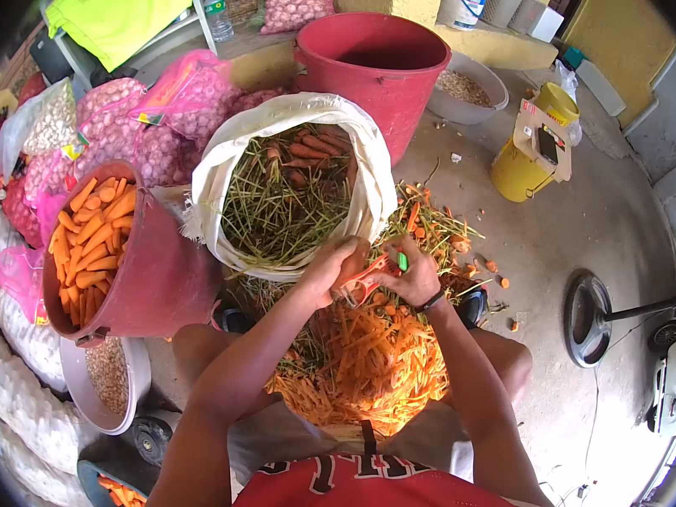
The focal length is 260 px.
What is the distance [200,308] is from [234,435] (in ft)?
1.756

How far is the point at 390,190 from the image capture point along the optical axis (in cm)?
52.0

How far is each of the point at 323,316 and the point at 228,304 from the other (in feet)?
1.372

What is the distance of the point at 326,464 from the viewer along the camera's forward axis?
0.256 meters

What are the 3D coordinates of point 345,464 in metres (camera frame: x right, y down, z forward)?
(0.007, 0.288, 0.269)

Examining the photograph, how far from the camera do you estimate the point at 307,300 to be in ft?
1.249

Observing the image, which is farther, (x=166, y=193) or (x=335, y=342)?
(x=166, y=193)

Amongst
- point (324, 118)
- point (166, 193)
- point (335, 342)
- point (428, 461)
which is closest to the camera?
point (428, 461)

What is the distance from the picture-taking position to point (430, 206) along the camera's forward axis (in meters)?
1.000

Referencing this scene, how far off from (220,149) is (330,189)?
0.979 ft

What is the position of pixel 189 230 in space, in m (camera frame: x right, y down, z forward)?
(-0.405, -0.065, 0.627)

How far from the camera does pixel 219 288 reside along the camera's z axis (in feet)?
2.793

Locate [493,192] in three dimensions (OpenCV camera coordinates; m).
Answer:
(0.741, -0.296, 1.064)

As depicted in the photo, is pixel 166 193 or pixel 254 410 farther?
pixel 166 193

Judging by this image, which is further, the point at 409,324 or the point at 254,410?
the point at 409,324

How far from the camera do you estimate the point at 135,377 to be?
605 mm

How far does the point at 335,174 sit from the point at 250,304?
1.764 ft

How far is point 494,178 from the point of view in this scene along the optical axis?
1044mm

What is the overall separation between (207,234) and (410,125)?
0.710 meters

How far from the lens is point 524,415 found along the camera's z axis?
0.783 meters

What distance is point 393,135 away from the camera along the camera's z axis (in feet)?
2.612

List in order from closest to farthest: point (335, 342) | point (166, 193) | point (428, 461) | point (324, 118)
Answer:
1. point (428, 461)
2. point (324, 118)
3. point (335, 342)
4. point (166, 193)

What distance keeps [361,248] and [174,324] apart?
579 mm
